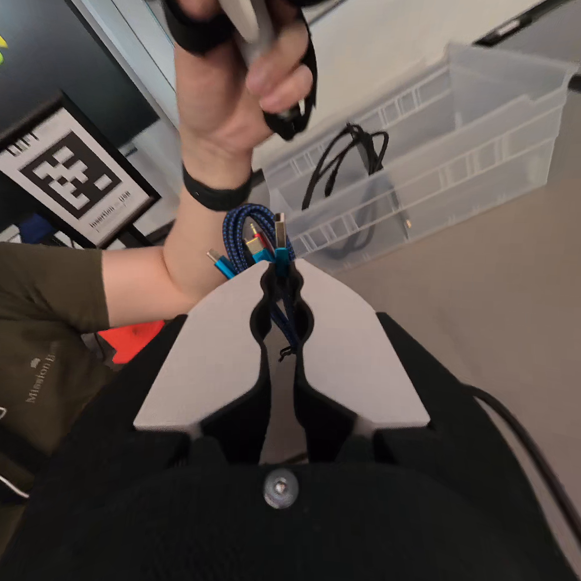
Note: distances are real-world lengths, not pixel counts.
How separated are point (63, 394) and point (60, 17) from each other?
1307 millimetres

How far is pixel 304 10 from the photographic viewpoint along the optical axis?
82.30 inches

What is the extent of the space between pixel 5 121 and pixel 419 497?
68.59 inches

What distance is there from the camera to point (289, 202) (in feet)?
1.578

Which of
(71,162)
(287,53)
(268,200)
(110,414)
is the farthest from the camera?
(71,162)

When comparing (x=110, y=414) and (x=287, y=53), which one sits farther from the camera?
(x=287, y=53)

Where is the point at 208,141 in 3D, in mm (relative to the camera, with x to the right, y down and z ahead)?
(-63, -114, 222)

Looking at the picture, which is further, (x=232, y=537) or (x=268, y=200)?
(x=268, y=200)

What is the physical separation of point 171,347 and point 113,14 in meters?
2.880

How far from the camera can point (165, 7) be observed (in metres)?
0.131

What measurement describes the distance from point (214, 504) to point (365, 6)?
294.9cm

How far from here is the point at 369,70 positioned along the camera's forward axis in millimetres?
2326

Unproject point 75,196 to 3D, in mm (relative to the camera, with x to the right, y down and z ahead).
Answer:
(-543, -240, 734)

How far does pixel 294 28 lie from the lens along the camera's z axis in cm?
16.2

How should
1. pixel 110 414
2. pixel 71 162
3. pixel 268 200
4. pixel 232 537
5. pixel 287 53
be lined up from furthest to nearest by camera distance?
pixel 71 162 → pixel 268 200 → pixel 287 53 → pixel 110 414 → pixel 232 537

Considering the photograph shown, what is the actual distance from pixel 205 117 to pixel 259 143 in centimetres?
4.4

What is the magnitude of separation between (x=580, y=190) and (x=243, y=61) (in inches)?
12.04

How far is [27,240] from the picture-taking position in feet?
4.659

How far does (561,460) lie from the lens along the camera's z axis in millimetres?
172

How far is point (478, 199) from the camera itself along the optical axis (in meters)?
0.293

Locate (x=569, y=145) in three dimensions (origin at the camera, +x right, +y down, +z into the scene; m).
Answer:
(0.284, -0.149, 0.304)

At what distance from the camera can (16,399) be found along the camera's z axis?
1.014ft
